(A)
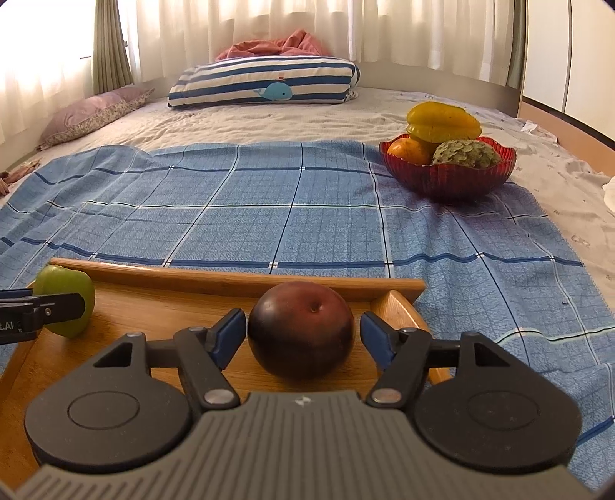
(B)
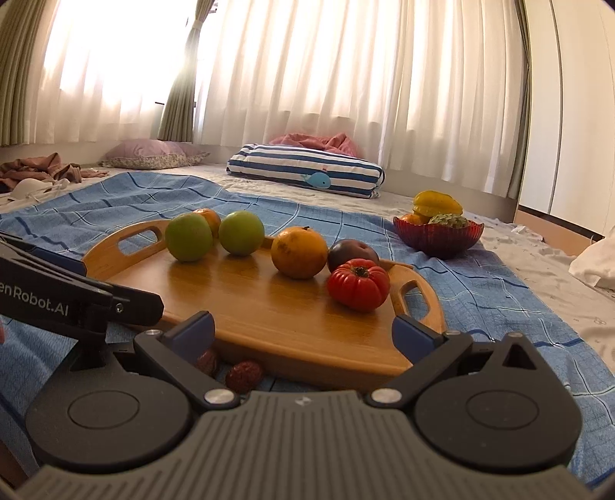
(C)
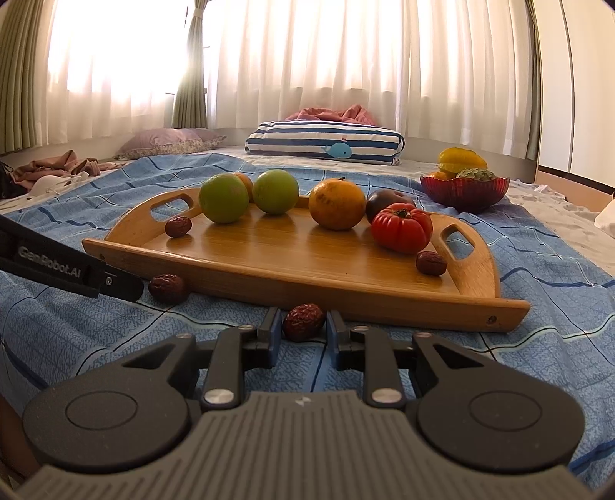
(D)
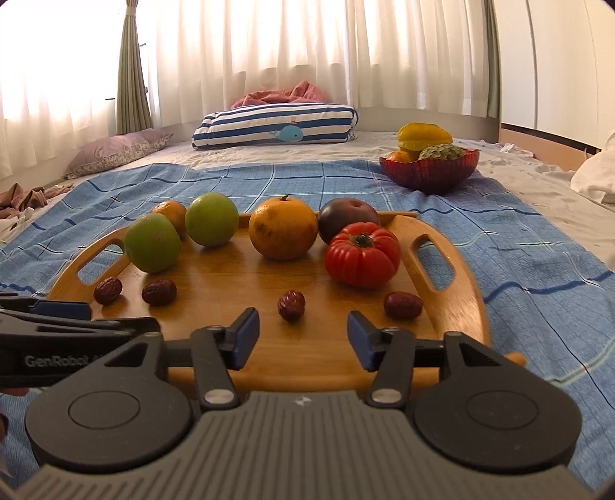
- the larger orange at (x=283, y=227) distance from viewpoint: 25.1cm
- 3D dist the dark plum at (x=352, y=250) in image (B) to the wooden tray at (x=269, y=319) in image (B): 14.0cm
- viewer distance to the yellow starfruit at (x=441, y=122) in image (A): 35.7cm
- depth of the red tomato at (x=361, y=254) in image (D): 21.5cm
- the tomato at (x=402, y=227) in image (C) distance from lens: 25.7cm
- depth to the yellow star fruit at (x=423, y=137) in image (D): 52.4cm
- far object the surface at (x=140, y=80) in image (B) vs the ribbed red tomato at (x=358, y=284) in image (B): the surface at (x=140, y=80) in image (B)
